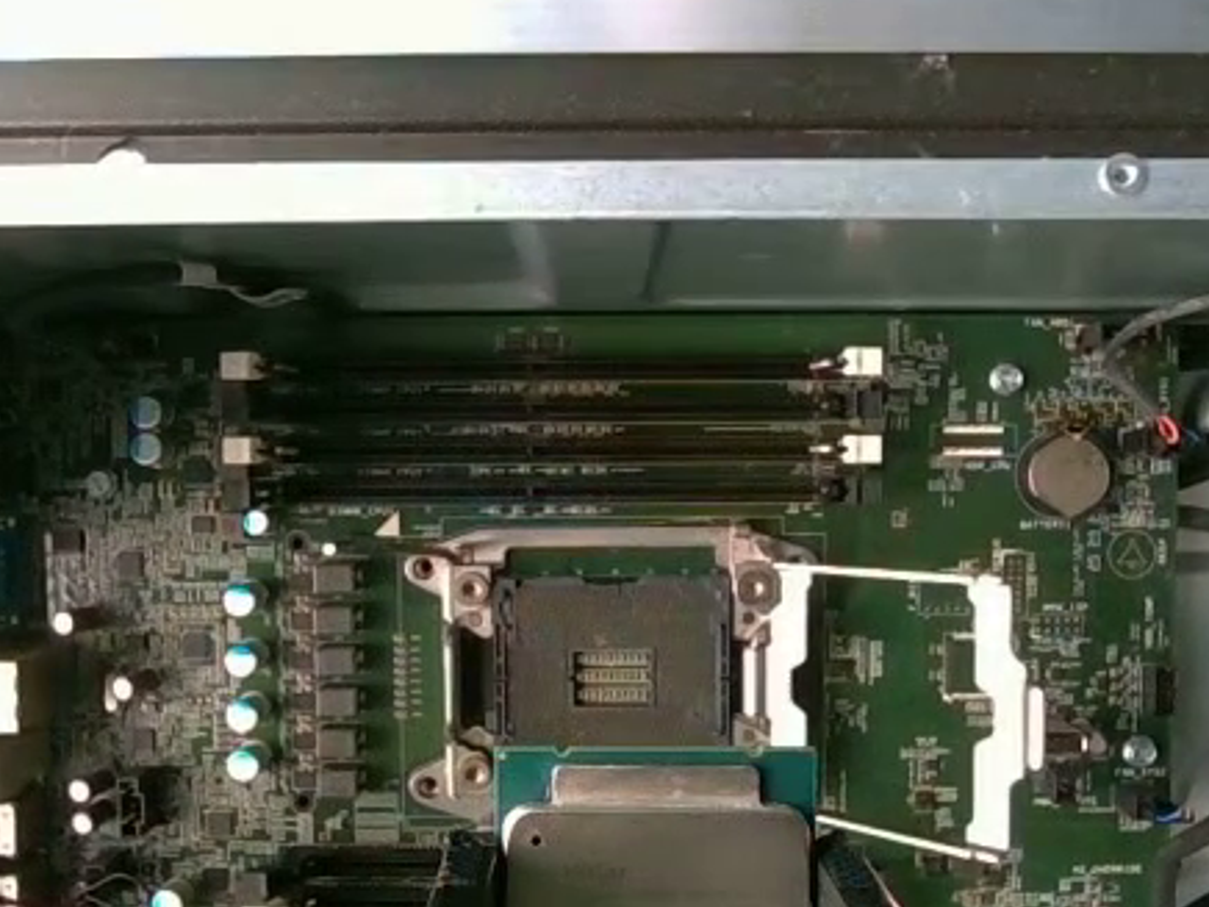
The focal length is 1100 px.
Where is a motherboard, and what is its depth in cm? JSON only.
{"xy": [644, 603], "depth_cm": 27.6}
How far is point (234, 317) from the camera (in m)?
0.274
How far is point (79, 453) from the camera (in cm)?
27.9
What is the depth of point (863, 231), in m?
0.183
